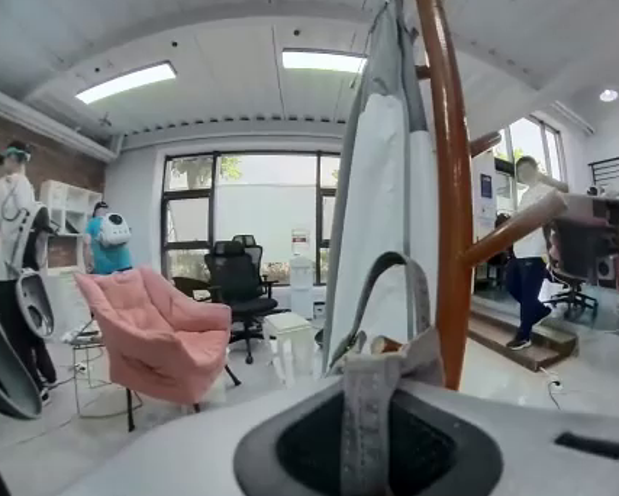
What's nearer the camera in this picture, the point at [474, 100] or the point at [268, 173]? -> point at [474, 100]
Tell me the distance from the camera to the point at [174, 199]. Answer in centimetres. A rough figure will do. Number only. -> 352
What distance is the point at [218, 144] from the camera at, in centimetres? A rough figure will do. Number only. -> 332
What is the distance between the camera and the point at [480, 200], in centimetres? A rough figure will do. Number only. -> 345
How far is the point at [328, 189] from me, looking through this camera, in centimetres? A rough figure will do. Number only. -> 355
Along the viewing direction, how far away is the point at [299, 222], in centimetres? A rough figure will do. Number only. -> 354
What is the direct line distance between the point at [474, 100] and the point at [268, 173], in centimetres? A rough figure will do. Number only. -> 320
